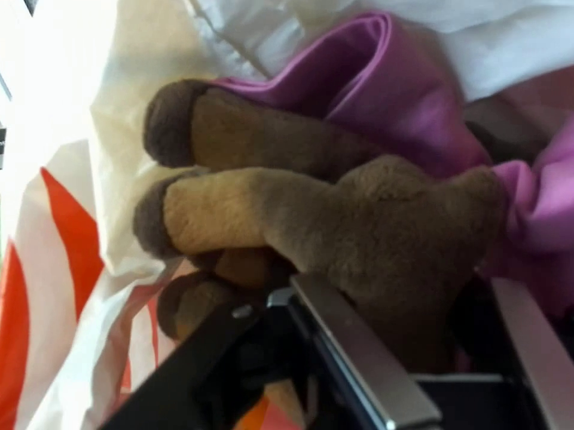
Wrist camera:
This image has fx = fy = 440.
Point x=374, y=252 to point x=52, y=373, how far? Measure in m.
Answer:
0.170 m
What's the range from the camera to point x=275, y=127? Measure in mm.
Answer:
134 mm
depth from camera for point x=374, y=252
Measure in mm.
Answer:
111 mm
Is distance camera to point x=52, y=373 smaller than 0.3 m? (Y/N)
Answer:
Y
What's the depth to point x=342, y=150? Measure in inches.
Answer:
5.2 in
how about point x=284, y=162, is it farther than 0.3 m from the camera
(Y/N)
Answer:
N
